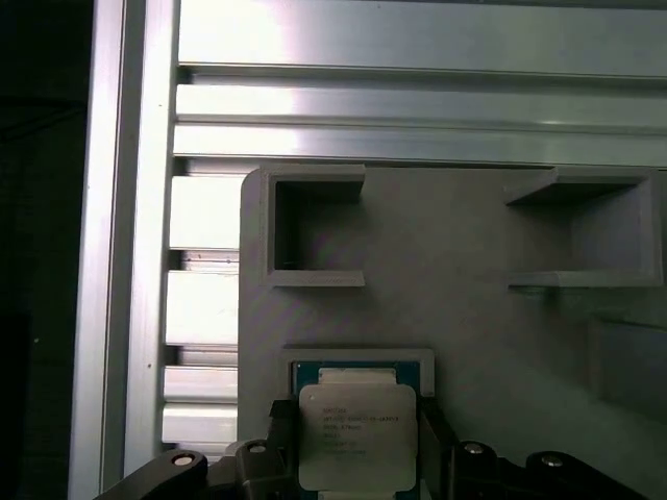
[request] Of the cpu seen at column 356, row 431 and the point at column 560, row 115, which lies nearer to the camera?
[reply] the cpu seen at column 356, row 431
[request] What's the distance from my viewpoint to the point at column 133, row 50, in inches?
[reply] 7.0 inches
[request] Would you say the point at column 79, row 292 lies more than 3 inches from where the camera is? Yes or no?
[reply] yes
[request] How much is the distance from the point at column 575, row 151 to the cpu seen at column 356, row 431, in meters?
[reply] 0.148 meters
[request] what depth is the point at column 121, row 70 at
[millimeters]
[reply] 177 millimeters
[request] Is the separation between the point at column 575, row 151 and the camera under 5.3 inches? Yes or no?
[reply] no
